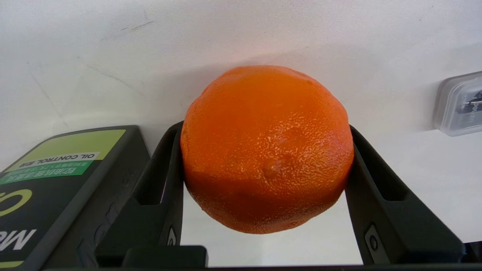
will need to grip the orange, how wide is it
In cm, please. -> Approximately 6.4 centimeters
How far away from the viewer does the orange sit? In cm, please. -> Approximately 8.0 centimeters
